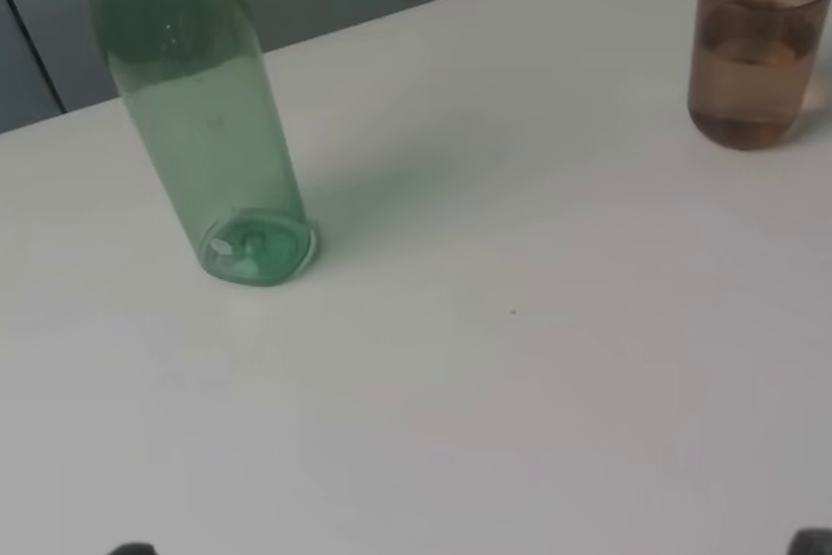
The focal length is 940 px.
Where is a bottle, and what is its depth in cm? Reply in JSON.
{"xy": [206, 124], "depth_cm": 41.5}
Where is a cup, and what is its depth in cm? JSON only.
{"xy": [755, 55], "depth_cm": 47.8}
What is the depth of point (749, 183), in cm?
50.6
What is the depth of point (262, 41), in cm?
74.8
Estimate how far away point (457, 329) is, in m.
0.461
